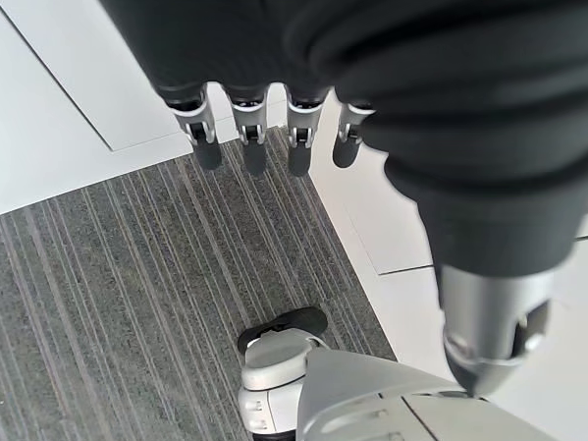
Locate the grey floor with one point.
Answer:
(108, 308)

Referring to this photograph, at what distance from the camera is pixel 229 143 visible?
745 mm

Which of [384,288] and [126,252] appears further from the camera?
[126,252]

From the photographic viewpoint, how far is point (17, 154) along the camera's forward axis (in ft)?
1.652

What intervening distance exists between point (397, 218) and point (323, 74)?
0.430 meters

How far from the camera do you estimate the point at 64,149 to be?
0.541 meters

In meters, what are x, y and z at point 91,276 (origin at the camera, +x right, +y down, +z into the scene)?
(-0.410, 0.114, 0.628)

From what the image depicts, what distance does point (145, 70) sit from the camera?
0.083m

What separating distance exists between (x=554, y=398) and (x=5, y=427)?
2.785ft

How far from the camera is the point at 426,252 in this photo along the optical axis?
430 millimetres

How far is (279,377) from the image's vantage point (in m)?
0.247

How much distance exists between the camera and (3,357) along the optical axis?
565 mm

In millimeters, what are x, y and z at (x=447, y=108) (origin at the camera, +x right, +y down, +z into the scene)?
(23, -17, 47)

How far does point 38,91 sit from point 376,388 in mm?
519

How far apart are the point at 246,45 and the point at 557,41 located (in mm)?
52

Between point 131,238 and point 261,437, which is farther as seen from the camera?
point 131,238

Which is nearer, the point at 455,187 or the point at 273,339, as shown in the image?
the point at 455,187

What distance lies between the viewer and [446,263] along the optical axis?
0.063m
